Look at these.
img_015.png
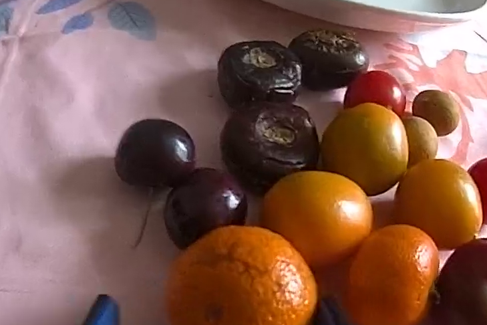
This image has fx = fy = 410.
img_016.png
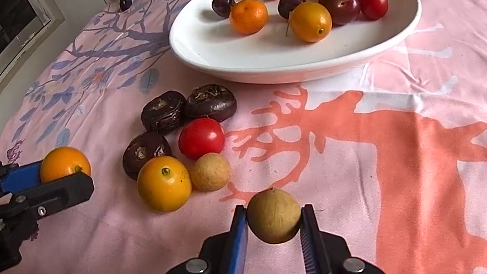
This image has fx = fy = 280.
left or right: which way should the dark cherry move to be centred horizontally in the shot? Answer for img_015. Right
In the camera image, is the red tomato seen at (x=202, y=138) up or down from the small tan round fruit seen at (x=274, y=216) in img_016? Up
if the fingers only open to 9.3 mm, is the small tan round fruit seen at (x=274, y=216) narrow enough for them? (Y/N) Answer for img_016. N
